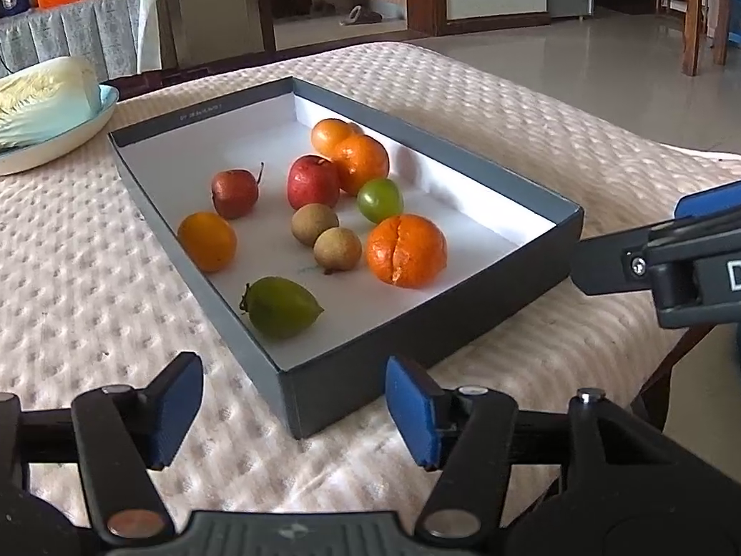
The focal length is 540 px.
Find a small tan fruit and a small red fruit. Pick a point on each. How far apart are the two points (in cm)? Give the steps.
Small tan fruit: pixel (315, 219), depth ≈ 29.9 cm
Small red fruit: pixel (315, 183), depth ≈ 32.6 cm
Gap in the image plane ≈ 2.3 cm
Depth gap = 32.6 − 29.9 = 2.7 cm
Total distance = √(gap in the image plane² + depth gap²) = √(2.3² + 2.7²) = 3.5 cm
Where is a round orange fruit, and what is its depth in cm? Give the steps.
Position in the image: (405, 251)
Opposite edges: (365, 251), (446, 251)
Apparent size = 446 − 365 = 81 px
Real size ≈ 4.1 cm
Distance from the camera = focal length × real size / apparent size = 540 × 4.1 / 81 = 27.3 cm
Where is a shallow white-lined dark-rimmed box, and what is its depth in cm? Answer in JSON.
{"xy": [509, 232], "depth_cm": 29.5}
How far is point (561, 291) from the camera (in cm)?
25.1
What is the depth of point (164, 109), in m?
0.569
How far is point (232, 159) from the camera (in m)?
0.424
